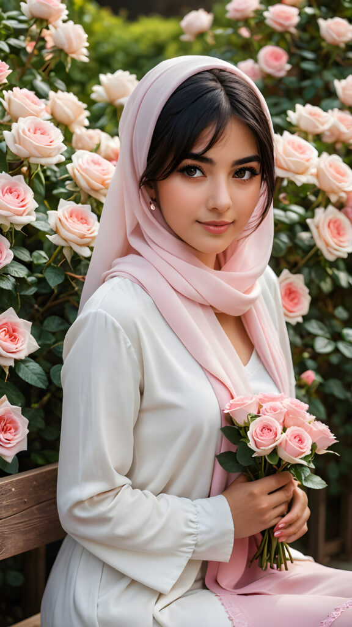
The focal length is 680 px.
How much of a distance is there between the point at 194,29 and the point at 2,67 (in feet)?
4.57

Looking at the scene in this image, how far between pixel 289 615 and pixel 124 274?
2.98 feet

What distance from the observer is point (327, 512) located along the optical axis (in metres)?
3.59

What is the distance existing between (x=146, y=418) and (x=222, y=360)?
0.25m

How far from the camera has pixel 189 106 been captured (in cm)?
159

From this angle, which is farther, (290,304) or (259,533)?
(290,304)

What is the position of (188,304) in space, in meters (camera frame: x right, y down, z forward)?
(0.03, -0.02, 1.77)

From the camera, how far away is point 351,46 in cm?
305

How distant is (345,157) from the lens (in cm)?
288

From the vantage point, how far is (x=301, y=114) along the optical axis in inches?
101

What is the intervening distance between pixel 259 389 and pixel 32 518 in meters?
0.73

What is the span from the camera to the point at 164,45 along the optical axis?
7152 millimetres

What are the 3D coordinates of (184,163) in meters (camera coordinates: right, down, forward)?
(0.02, -0.36, 1.63)

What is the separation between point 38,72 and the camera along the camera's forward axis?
2.55 meters

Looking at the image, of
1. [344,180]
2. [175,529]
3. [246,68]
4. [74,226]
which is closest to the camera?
[175,529]

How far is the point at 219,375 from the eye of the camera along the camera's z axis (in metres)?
1.70

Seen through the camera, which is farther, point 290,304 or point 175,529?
point 290,304

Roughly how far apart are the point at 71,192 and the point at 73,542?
109cm

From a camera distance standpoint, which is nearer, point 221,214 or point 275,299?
point 221,214

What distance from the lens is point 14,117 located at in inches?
83.4

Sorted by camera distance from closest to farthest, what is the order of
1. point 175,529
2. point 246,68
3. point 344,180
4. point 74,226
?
point 175,529, point 74,226, point 344,180, point 246,68

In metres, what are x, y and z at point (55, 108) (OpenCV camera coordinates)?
(-0.41, -0.70, 2.33)

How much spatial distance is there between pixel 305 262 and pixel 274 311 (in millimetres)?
554
